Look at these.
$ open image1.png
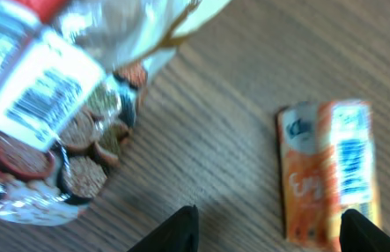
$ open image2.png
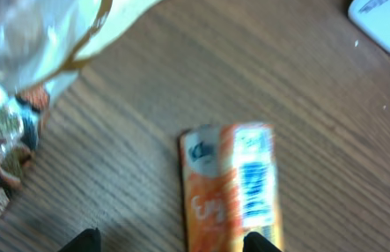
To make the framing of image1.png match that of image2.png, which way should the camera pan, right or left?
right
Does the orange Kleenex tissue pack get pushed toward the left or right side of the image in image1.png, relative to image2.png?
right
